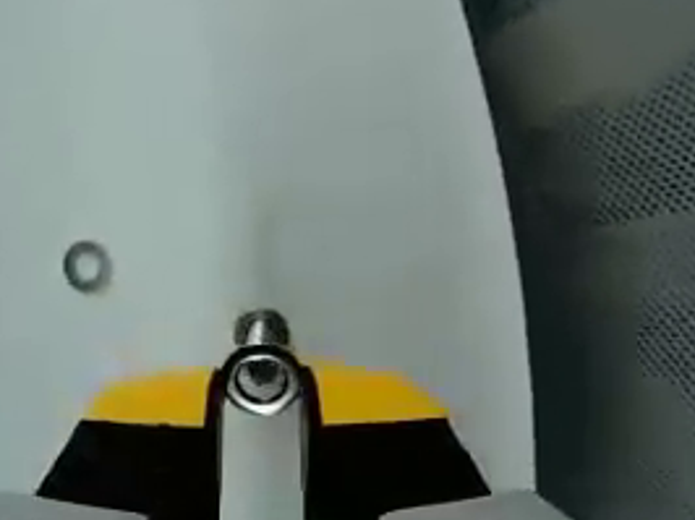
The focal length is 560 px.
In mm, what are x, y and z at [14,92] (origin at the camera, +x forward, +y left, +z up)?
(184, 132, 62)

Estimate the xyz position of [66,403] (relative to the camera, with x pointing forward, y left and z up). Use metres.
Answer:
(0.193, 0.105, -0.062)

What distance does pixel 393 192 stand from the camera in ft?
0.68

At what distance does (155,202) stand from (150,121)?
3.1 cm

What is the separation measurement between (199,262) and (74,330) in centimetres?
5.6

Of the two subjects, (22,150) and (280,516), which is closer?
(22,150)

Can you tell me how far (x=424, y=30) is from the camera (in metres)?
0.20

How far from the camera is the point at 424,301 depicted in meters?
0.21

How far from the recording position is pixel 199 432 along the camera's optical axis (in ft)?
0.28

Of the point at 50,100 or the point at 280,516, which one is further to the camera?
the point at 280,516

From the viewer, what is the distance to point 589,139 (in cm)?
22.5

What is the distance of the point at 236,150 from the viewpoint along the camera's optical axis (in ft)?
0.65

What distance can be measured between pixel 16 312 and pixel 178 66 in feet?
0.39

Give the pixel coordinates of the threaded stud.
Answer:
(257, 351)

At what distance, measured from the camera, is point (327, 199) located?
0.20 meters

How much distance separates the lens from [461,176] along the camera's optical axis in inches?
8.25

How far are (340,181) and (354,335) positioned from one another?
0.06 metres

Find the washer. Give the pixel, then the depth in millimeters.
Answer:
(87,265), 192 millimeters
